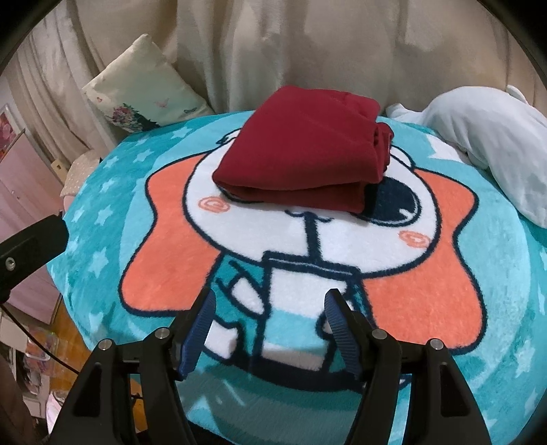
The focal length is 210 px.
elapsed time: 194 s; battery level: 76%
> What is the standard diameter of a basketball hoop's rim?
The standard inner diameter of a basketball hoop's rim is 18 inches, or about 46 centimetres.
> Determine whether the spot at <338, 213> is positioned farther from the camera than the spot at <193, 139>. Write 1 for yes and 0 for no.
0
> Measure the spot at <193, 139> to the blanket at <444, 291>, straight line. Answer in cm. Use a full sentence.
The distance of the spot at <193, 139> from the blanket at <444, 291> is about 47.6 centimetres.
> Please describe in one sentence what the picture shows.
The picture shows a black gripper above a teal, star-patterned blanket with a large cartoon design, with a folded dark red cloth lying on it and pillows around the edges.
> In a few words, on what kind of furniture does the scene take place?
A bed
> how far away is the spot at <154, 310> from the camera in this shot
Answer in cm. Use a full sentence.
Along the camera's viewing axis, the spot at <154, 310> is 19.2 centimetres out.
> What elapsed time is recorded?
The recorded elapsed time is 194 seconds.
> Work out how far the blanket at <444, 291> is from the camera's viewpoint. Answer in cm. Use a full sentence.
The range from the camera to the blanket at <444, 291> is 14.9 centimetres.
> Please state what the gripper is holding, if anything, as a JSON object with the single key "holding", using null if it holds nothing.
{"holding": null}
